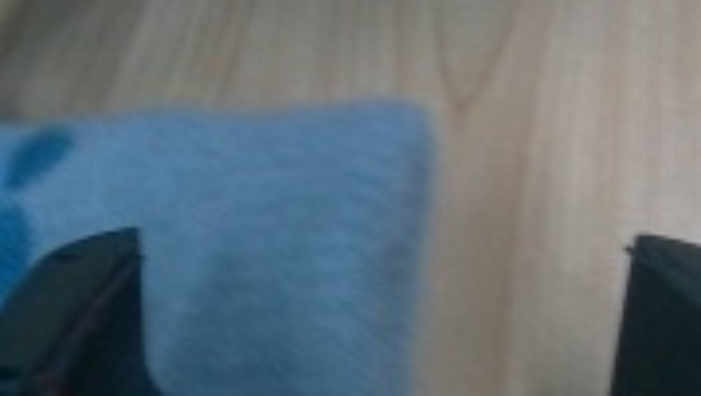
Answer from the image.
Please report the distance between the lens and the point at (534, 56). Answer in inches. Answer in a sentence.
The point at (534, 56) sits about 6.2 inches away.
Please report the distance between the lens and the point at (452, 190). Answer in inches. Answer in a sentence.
The point at (452, 190) sits about 5.7 inches away.
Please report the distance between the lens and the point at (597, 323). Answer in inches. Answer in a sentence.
The point at (597, 323) sits about 5.1 inches away.
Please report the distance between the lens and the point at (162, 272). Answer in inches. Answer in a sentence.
The point at (162, 272) sits about 4.7 inches away.
